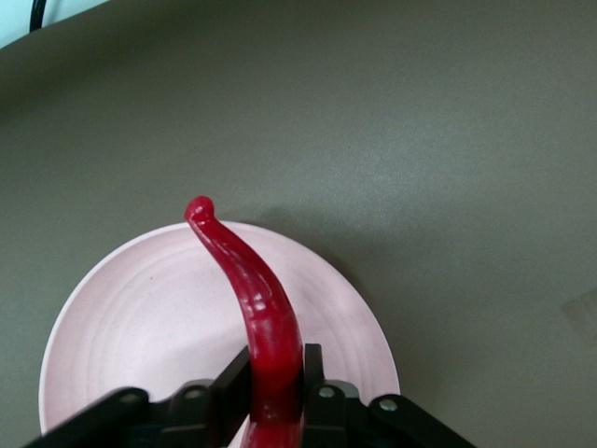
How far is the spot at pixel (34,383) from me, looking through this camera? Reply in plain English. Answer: That's 0.231 m.
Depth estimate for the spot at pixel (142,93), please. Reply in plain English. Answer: 0.225 m.
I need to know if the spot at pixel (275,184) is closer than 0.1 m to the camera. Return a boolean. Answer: False
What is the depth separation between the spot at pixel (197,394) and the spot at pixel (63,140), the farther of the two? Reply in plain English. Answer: The gap is 0.118 m.
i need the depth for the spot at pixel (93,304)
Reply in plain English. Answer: The spot at pixel (93,304) sits about 0.206 m away.
